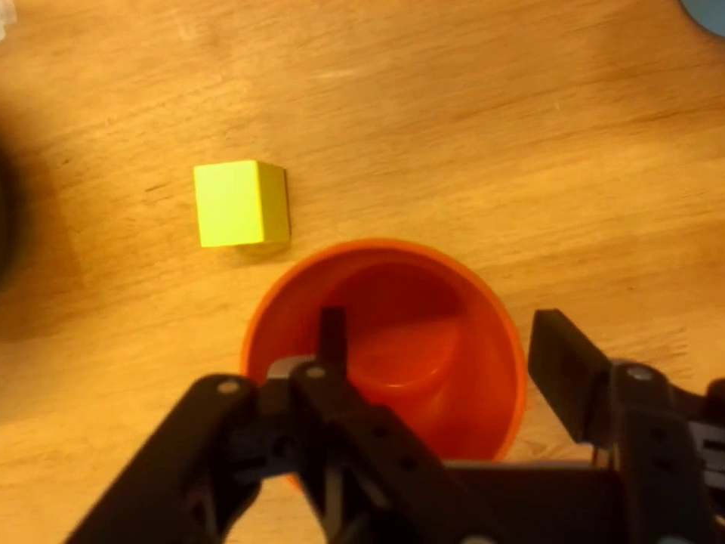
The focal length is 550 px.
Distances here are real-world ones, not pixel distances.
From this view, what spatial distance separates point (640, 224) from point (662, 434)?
16.6cm

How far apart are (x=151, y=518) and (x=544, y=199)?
0.209 metres

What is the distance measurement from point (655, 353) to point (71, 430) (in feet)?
0.916

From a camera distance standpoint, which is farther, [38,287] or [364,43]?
[38,287]

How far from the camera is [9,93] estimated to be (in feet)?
0.871

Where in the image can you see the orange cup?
[425, 355]

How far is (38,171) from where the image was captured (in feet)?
0.875

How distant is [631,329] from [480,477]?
7.08 inches

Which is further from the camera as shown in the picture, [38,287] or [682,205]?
[38,287]

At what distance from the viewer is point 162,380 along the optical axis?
0.880ft

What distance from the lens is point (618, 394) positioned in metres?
0.115

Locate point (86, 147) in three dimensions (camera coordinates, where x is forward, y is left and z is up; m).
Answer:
(0.264, 0.134, 0.060)

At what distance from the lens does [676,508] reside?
77 millimetres

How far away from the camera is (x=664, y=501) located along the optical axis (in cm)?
7.9

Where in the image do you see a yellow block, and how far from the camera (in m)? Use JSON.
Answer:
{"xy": [230, 203], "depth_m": 0.229}

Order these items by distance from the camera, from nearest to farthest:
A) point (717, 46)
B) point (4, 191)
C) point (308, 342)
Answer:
point (308, 342) < point (717, 46) < point (4, 191)

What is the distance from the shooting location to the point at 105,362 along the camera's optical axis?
0.270 metres

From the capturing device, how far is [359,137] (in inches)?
9.87

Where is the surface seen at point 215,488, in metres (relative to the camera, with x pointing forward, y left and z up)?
(0.100, 0.027, -0.040)
